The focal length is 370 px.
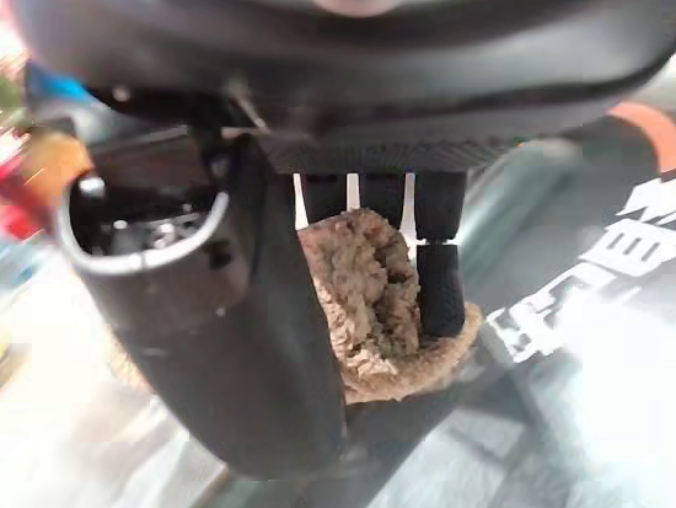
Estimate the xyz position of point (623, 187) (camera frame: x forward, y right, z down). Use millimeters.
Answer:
(175, 135, -31)

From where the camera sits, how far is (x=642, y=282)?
137 mm

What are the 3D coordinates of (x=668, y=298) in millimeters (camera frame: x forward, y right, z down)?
(128, 117, 16)

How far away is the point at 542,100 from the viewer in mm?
51

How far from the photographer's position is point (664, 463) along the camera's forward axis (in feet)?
0.32

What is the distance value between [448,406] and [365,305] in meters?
0.07

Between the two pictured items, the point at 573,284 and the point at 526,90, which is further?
the point at 573,284

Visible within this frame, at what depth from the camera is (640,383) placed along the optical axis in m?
0.11

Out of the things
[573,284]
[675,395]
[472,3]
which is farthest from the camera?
[573,284]

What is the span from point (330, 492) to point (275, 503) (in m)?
0.03

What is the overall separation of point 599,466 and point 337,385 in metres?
0.09

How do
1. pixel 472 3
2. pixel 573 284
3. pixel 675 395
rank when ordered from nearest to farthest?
1. pixel 472 3
2. pixel 675 395
3. pixel 573 284

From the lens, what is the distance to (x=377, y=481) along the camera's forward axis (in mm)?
134

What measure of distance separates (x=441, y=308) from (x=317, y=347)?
0.182 ft

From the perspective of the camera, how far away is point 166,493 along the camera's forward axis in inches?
7.11

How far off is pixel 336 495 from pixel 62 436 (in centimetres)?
23.1

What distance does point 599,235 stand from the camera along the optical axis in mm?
161

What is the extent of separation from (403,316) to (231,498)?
122 mm

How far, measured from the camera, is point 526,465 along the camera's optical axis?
0.375ft

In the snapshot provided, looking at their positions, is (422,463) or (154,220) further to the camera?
(422,463)

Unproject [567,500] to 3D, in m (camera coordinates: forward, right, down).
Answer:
(0.104, 0.067, 0.072)

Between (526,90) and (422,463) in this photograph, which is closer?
(526,90)

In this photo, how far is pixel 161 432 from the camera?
211mm
